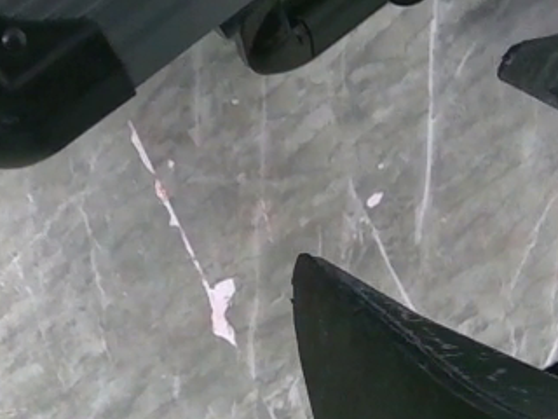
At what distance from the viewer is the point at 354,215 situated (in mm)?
351

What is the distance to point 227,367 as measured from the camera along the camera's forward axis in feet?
1.145

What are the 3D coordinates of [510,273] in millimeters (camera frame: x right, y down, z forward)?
(107, 30, 396)

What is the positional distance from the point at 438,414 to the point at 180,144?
0.752ft

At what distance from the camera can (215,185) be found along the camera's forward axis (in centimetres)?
31.9

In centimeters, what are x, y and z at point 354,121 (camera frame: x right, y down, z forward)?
(3.1, -3.8, 33.7)

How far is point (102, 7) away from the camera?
7.06 inches

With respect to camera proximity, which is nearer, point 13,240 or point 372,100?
point 13,240

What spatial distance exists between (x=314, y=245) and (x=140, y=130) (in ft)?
0.321

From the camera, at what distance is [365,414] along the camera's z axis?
4.48 inches

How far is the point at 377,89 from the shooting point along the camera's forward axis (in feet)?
1.104

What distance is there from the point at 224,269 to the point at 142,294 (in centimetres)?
3.8

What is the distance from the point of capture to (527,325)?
1.351 feet

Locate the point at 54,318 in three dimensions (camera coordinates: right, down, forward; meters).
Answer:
(-0.094, 0.046, 0.308)

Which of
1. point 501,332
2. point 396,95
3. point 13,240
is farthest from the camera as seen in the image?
point 501,332

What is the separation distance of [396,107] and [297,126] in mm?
46

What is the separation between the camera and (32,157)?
18.9 centimetres

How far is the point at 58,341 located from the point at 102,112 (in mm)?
152

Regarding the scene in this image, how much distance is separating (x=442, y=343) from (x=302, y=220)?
236 millimetres

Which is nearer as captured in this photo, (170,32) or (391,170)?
(170,32)

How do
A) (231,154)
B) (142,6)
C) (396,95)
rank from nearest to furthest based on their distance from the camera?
(142,6) → (231,154) → (396,95)

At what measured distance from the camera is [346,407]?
12.2 centimetres

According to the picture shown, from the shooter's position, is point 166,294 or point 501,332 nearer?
point 166,294
